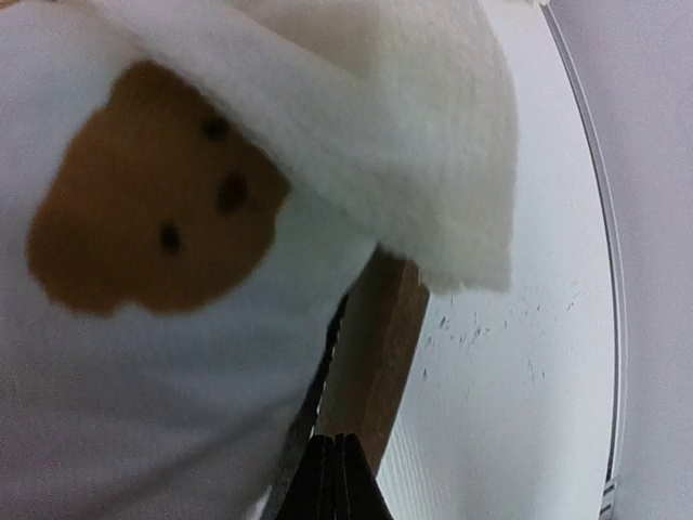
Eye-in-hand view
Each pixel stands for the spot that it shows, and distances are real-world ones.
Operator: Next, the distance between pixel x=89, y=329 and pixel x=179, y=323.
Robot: About 4.8 centimetres.
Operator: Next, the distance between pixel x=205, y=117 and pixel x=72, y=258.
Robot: About 9.8 centimetres.
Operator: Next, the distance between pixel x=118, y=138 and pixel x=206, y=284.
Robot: About 8.8 centimetres.
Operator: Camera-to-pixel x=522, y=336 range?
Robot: That's 22.7 centimetres.
